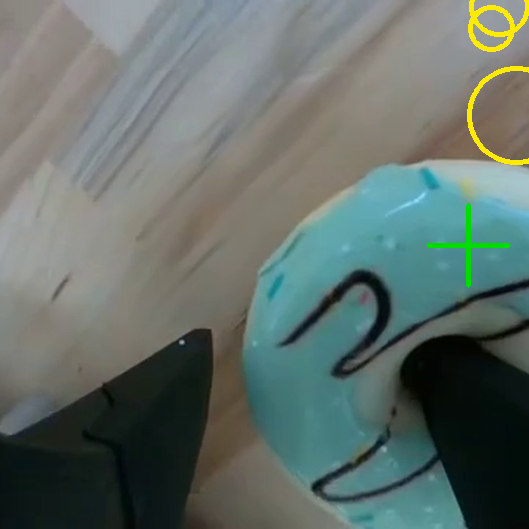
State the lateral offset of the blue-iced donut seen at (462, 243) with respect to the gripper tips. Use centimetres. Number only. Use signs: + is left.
-2.1
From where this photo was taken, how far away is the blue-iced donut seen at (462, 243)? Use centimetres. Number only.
7.8
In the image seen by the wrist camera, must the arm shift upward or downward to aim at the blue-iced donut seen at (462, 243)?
up
